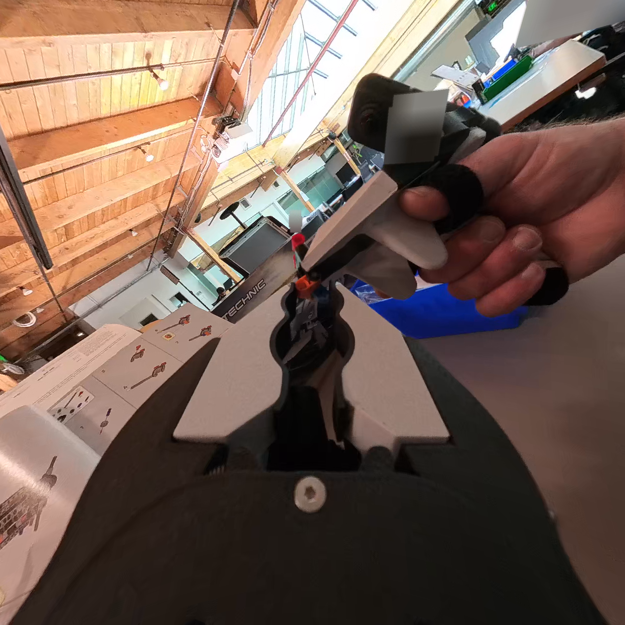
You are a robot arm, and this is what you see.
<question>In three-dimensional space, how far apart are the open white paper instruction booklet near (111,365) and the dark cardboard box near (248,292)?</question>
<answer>260 mm</answer>
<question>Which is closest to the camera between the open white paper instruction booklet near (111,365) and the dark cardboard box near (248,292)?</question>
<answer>the open white paper instruction booklet</answer>
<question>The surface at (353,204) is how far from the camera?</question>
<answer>133 mm</answer>
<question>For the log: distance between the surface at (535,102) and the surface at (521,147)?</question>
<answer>1407 mm</answer>
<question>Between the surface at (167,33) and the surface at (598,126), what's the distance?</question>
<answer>3892 mm</answer>
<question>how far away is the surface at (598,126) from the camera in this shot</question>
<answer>139 mm</answer>
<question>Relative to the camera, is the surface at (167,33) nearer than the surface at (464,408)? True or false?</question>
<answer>false</answer>
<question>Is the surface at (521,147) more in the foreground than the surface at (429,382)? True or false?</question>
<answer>false</answer>
